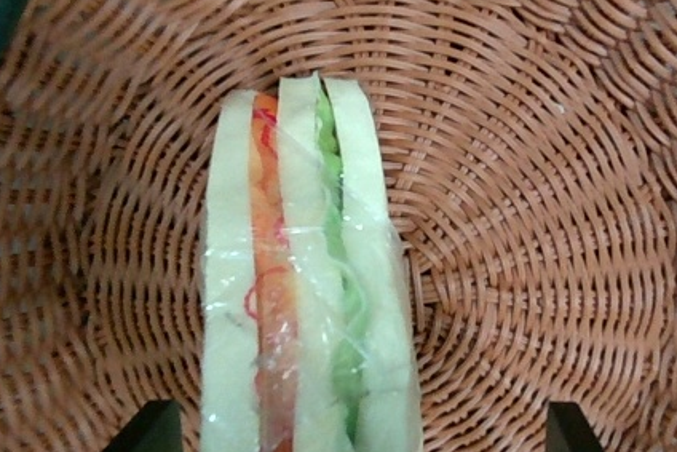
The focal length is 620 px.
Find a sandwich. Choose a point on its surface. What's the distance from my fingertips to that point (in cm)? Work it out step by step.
Where the fingertips would meet: pixel (368, 411), depth ≈ 16.3 cm
Sandwich: pixel (308, 301), depth ≈ 14.8 cm
Forward = object depth - fingertip depth = 14.8 - 16.3 = -1.5 cm
Right of the fingertips ≈ -1.3 cm
Down from the fingertips ≈ -3.1 cm
Total distance = √(forward² + right² + down²) = √((-1.5)² + (-1.3)² + (-3.1)²) = 3.7 cm
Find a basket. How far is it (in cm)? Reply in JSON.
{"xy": [617, 141], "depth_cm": 21.9}
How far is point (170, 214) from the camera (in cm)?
22.0
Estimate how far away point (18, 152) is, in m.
0.195
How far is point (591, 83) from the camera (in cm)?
21.9
